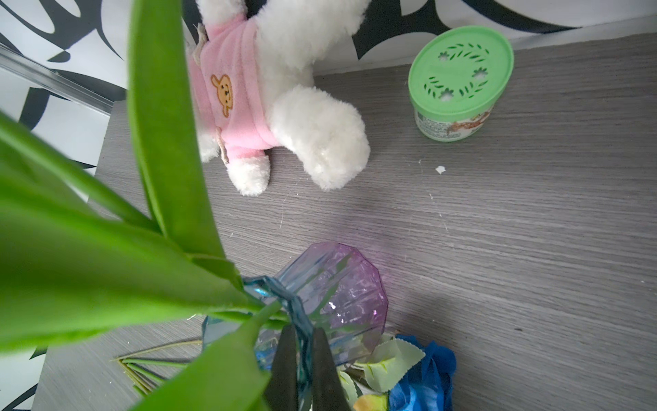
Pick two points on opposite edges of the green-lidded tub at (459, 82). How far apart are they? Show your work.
Actual size ≈ 6.9 cm
Edges: (416, 57), (494, 103)
Size in pixels = √((494 - 416)² + (103 - 57)²) = 91 px
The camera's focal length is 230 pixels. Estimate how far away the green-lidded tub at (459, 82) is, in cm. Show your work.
Distance = focal length × actual size / size in pixels = 230 × 6.9 / 91 = 17.4 cm
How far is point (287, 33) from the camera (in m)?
0.197
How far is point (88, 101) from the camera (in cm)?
54.0
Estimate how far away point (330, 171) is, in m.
0.194
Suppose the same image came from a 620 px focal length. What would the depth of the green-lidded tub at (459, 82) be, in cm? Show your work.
Distance = focal length × actual size / size in pixels = 620 × 6.9 / 91 = 47.0 cm
